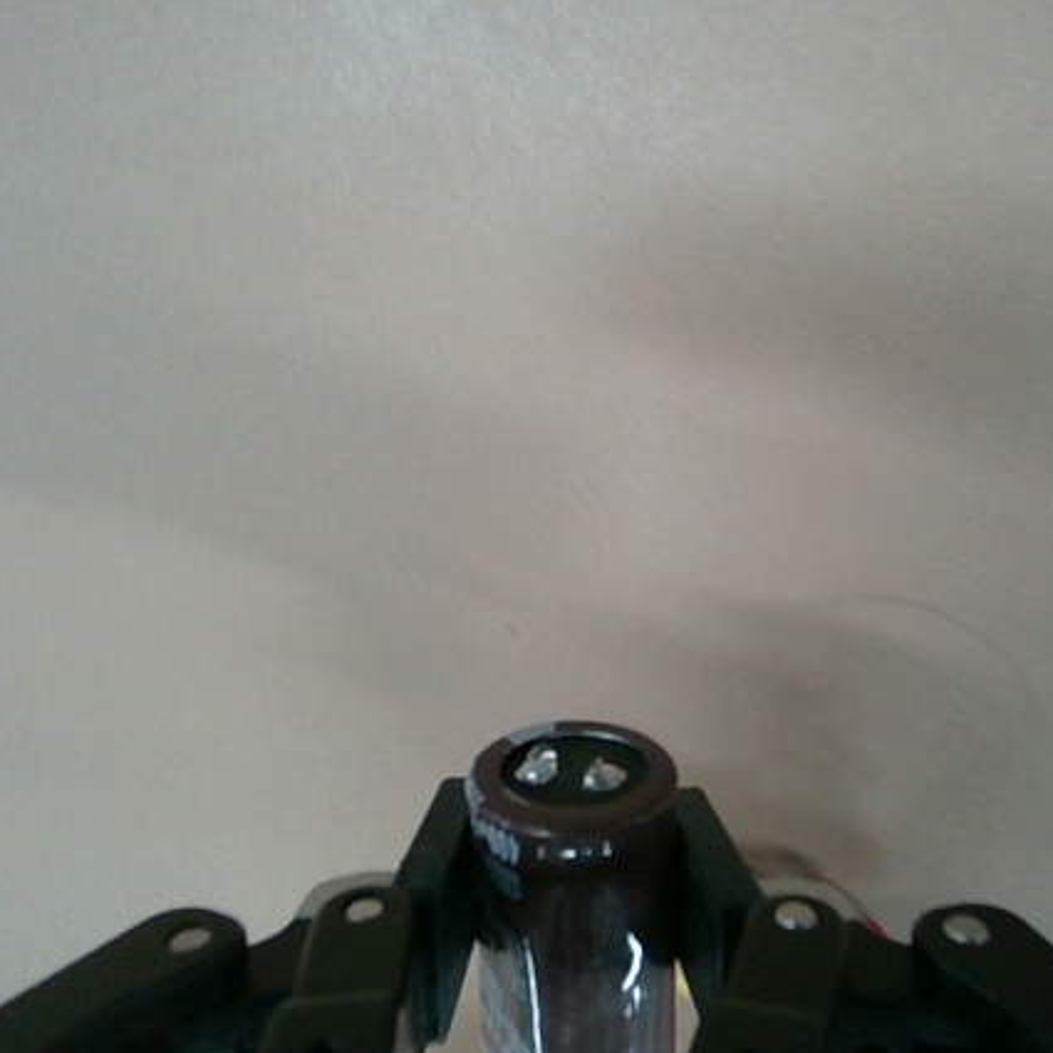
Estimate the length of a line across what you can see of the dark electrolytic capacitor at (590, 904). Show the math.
Actual size ≈ 2.5 cm
Edges: (489, 904), (670, 904)
Size in pixels = 670 − 489 = 181 px
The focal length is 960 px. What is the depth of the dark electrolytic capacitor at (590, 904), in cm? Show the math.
Depth = focal length × actual size ÷ size in pixels = 960 × 2.5 ÷ 181 = 13.3 cm
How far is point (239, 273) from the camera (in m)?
0.228
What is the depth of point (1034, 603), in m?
0.222
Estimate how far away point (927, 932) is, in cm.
10.9
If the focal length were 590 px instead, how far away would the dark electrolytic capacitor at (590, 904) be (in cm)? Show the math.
Depth = focal length × actual size ÷ size in pixels = 590 × 2.5 ÷ 181 = 8.1 cm
